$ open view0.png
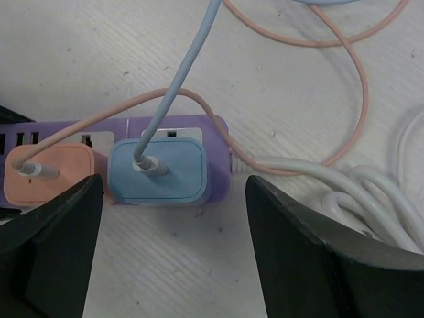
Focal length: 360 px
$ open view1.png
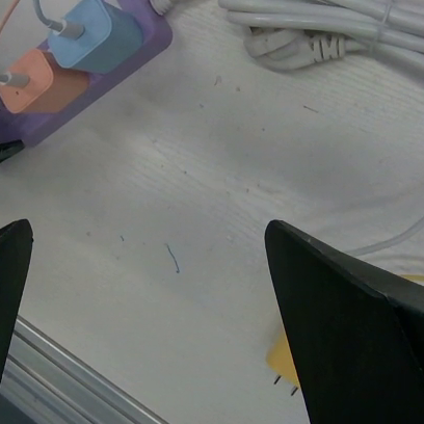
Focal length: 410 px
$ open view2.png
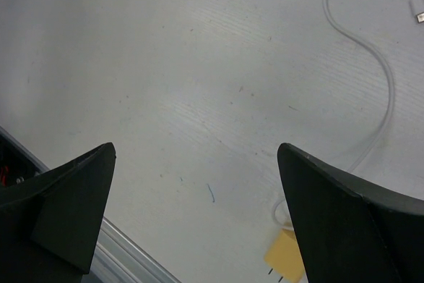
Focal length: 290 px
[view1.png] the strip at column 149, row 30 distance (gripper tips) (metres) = 0.16
